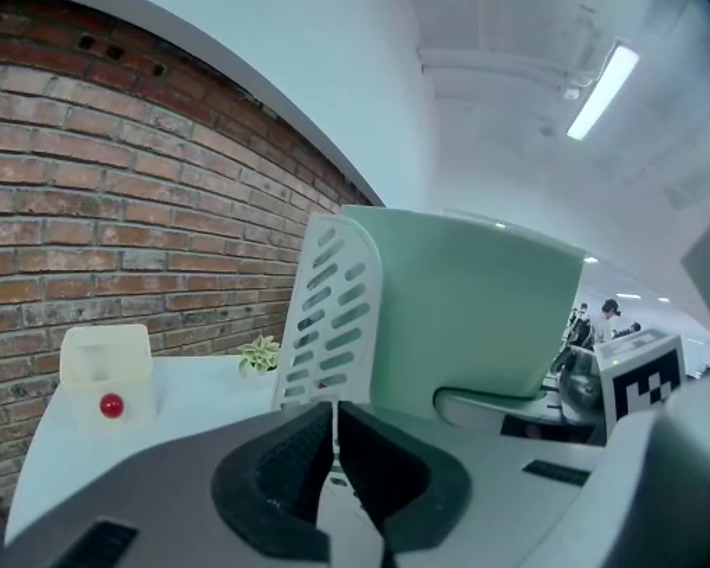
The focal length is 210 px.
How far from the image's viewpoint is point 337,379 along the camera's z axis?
0.623 ft

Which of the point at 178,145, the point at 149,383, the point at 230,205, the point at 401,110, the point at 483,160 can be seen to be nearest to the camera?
the point at 149,383

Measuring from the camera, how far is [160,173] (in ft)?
1.151

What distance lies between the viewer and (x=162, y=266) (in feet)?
1.360

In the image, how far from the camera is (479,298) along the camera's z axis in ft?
0.524

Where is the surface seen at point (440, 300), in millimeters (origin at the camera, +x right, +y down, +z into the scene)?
(69, 12, 165)

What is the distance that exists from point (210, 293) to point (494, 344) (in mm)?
704

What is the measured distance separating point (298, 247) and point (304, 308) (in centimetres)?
74.5

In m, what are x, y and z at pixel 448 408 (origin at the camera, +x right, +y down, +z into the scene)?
(0.077, 0.097, 0.145)

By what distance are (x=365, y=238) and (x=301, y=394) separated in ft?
0.606

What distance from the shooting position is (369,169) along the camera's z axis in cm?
102.0

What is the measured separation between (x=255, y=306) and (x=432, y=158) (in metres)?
2.703

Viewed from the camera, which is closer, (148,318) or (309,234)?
(309,234)

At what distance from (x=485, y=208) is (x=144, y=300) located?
3.407 meters

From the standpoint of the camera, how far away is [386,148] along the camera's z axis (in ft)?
3.720

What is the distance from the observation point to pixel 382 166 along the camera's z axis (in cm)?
115.0

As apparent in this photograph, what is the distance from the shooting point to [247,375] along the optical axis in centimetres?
30.8

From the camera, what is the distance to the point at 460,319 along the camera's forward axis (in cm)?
16.1

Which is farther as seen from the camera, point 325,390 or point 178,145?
point 178,145

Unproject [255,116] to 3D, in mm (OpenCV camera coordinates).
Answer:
(-293, -535, 523)

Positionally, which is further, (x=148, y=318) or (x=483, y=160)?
(x=483, y=160)

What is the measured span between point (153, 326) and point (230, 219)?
389mm

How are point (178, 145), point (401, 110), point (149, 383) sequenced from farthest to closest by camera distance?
point (401, 110) > point (178, 145) > point (149, 383)
